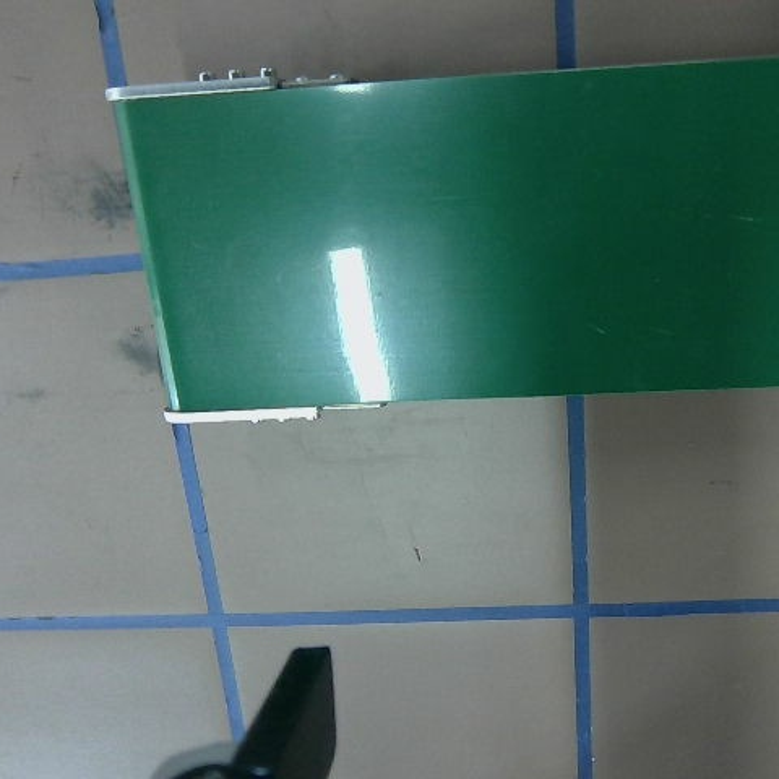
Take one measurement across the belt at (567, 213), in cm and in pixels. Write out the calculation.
Real span ≈ 14.9 cm
Opposite edges: (560, 72), (577, 393)
Span in pixels = √((577 − 560)² + (393 − 72)²) = 321 px
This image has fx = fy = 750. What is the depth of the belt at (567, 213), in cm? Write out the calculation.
Depth = focal length × real span / span in pixels = 750 × 14.9 / 321 = 34.8 cm
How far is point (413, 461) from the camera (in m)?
0.461
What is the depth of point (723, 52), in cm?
39.0
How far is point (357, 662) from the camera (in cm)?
50.3
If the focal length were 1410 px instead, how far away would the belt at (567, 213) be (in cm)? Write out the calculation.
Depth = focal length × real span / span in pixels = 1410 × 14.9 / 321 = 65.4 cm
